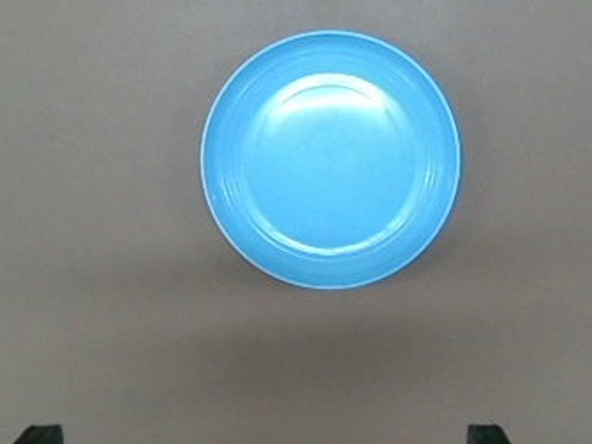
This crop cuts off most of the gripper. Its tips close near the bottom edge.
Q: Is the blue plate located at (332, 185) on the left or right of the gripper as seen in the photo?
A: right
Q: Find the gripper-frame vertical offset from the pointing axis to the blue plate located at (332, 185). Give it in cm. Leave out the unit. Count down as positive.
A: -2.6
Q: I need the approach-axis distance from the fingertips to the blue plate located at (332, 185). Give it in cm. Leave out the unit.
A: 38.0
